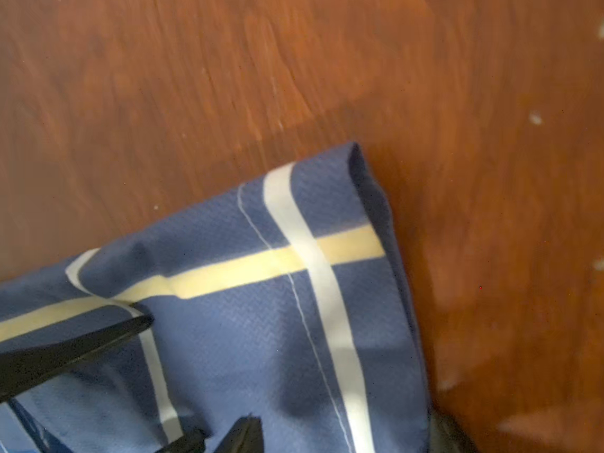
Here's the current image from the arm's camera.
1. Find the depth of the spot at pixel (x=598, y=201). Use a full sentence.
From where the picture was taken, the spot at pixel (x=598, y=201) is about 5.9 cm away.
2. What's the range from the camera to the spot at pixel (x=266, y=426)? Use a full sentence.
The estimated depth of the spot at pixel (x=266, y=426) from the camera is 12.4 cm.
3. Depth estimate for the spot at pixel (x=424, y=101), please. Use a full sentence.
In camera coordinates, the spot at pixel (x=424, y=101) has a depth of 7.5 cm.
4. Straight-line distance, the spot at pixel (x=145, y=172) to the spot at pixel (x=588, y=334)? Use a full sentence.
Measured point to point, the spot at pixel (x=145, y=172) and the spot at pixel (x=588, y=334) are 13.8 cm apart.
